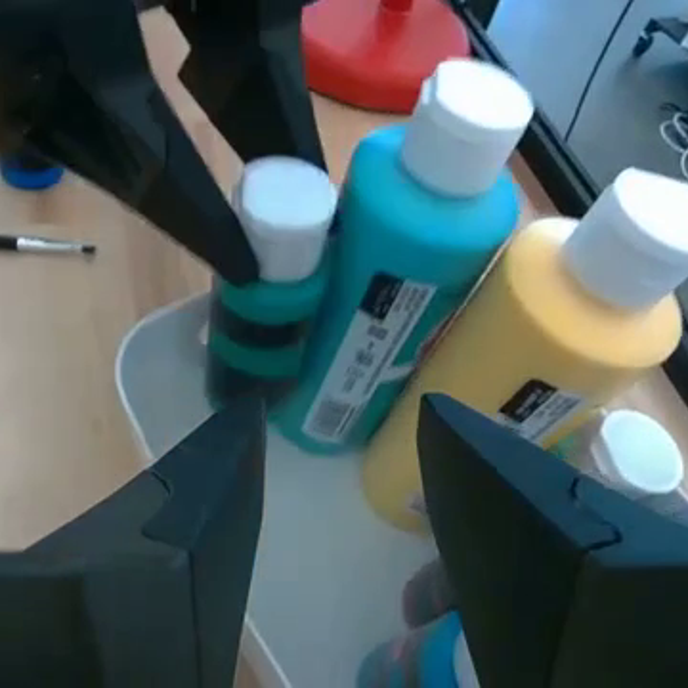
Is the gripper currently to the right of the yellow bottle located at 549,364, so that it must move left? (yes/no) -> no
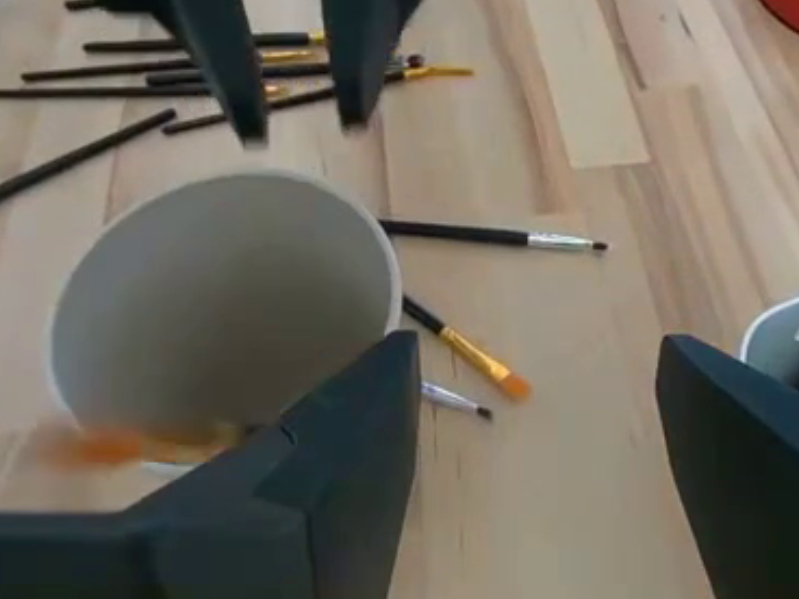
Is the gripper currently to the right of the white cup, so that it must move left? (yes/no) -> yes
